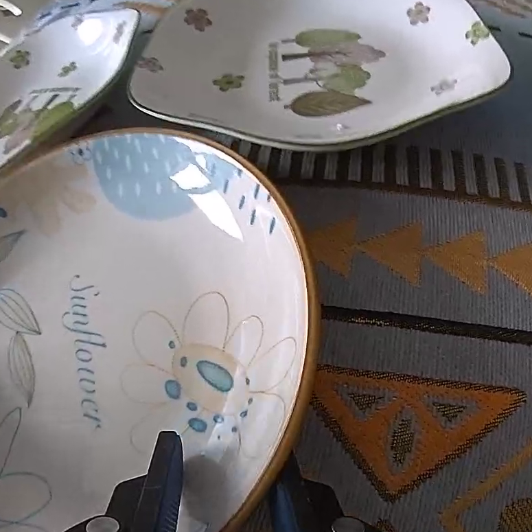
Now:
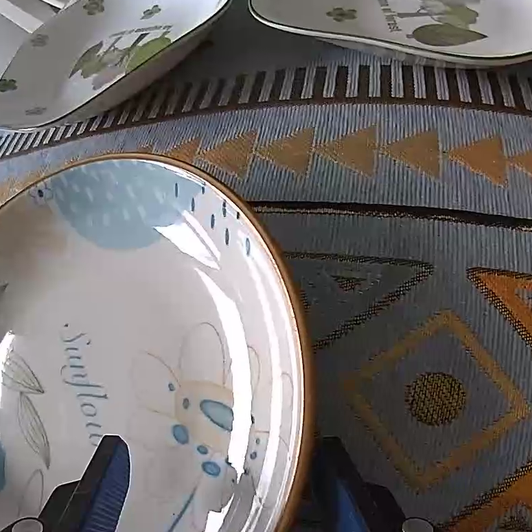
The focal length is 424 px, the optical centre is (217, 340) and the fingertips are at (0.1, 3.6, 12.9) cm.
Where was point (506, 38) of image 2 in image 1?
[393, 103]
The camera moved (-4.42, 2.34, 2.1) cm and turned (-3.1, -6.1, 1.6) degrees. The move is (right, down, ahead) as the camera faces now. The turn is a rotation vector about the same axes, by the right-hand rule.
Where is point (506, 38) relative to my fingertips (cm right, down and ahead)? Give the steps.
In image 1: (393, 103)
Lens distortion: too large to triangulate
Estimated depth ≈ 13.0 cm
Right of the camera ≈ 14.1 cm
Down from the camera ≈ -14.8 cm
Offset = (right, down, depth) - fingertips = (14.1, -14.8, 13.0) - (0.1, 3.6, 12.9) = (14.0, -18.4, 0.1) cm
Between the fingers? no
